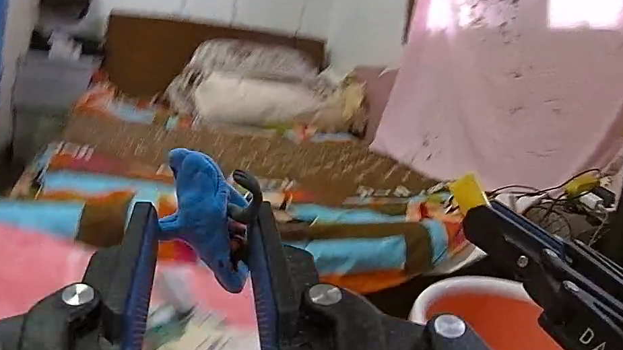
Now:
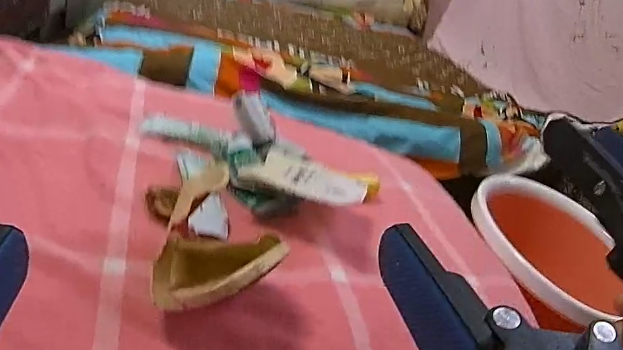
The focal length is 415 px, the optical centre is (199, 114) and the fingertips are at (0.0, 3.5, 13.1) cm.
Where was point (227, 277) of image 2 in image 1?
out of view
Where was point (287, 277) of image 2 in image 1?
out of view
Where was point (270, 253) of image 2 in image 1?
out of view
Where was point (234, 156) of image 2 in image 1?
[154, 331]
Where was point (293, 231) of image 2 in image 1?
out of view
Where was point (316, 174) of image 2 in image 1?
[231, 341]
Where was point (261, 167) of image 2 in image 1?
[178, 341]
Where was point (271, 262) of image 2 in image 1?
out of view
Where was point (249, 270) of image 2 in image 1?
out of view
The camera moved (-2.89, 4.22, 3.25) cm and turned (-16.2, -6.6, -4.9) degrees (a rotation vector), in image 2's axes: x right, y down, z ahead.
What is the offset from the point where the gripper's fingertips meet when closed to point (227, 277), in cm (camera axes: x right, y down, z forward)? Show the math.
Match in image 1: out of view, so can't triangulate
Estimated depth ~ 13.6 cm
Right of the camera ~ 1.0 cm
Down from the camera ~ 5.7 cm
Offset = (right, down, depth) - fingertips = (1.0, 5.7, 13.6) - (0.0, 3.5, 13.1) = (1.0, 2.2, 0.5) cm
Would closing now pinch that exact spot? no
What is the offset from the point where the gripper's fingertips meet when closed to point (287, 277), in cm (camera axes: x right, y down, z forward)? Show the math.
Match in image 1: out of view, so can't triangulate
Estimated depth ~ 17.8 cm
Right of the camera ~ 4.1 cm
Down from the camera ~ 7.5 cm
Offset = (right, down, depth) - fingertips = (4.1, 7.5, 17.8) - (0.0, 3.5, 13.1) = (4.1, 4.0, 4.7) cm
Would closing now pinch that exact spot? no
